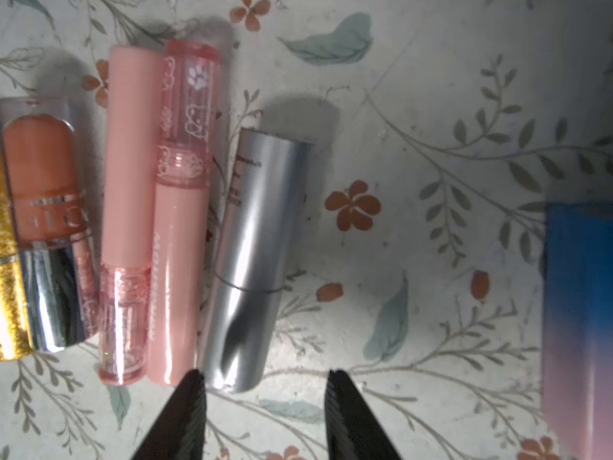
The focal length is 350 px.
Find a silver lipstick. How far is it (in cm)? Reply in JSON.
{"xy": [257, 259], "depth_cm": 10.2}
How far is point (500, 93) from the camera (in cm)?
10.7
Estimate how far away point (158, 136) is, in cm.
10.7
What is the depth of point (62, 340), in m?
0.114
